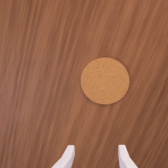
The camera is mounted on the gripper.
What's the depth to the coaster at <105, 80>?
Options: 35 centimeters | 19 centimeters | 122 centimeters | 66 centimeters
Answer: 35 centimeters
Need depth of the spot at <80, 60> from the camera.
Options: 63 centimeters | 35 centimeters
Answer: 35 centimeters
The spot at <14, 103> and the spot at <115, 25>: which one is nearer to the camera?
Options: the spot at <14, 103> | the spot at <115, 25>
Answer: the spot at <115, 25>
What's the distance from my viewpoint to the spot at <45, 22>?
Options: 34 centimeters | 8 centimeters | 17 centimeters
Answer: 34 centimeters
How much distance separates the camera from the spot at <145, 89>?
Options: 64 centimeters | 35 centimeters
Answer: 35 centimeters
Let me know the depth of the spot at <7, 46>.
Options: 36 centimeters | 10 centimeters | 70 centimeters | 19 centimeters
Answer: 36 centimeters
